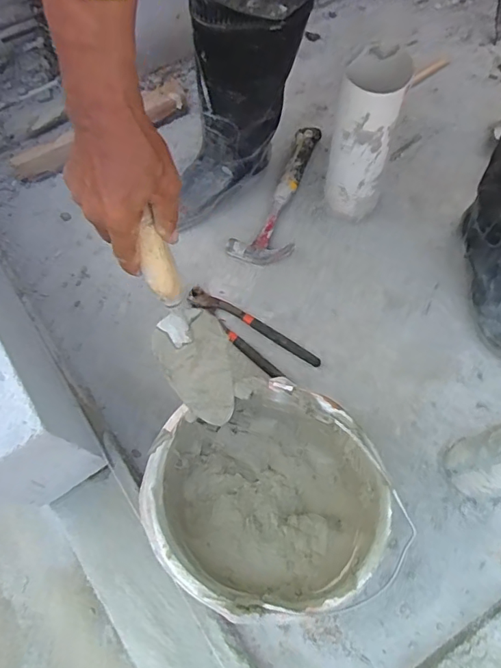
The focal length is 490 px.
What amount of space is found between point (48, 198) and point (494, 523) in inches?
33.08

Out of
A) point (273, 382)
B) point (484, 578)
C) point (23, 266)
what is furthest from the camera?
point (23, 266)

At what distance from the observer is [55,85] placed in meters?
0.873

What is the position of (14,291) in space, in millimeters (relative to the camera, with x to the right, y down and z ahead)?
(-353, -63, 739)

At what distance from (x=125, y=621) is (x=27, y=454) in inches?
9.83

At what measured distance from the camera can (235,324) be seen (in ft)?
2.466

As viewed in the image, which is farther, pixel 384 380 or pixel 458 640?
pixel 384 380

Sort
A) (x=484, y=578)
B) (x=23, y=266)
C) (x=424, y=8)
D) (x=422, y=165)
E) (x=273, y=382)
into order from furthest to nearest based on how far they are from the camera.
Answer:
(x=424, y=8)
(x=422, y=165)
(x=23, y=266)
(x=484, y=578)
(x=273, y=382)

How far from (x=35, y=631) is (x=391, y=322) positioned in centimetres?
62.5

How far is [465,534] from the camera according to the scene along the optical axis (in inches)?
24.79

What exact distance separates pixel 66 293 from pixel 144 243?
40.0 centimetres

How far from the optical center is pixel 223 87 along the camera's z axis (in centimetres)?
62.1

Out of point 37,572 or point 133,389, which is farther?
point 133,389

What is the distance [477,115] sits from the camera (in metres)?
0.941

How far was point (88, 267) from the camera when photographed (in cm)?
80.3

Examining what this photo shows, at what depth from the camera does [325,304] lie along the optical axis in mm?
763

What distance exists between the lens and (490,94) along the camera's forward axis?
0.953 m

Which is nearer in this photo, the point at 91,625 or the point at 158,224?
the point at 158,224

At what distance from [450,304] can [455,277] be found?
0.185 feet

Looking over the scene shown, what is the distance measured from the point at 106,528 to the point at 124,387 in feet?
0.648

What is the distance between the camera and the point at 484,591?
601 mm

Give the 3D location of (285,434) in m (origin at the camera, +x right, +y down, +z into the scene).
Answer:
(0.045, 0.127, 0.623)

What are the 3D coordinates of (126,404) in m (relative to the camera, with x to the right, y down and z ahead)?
(-0.178, 0.101, 0.710)
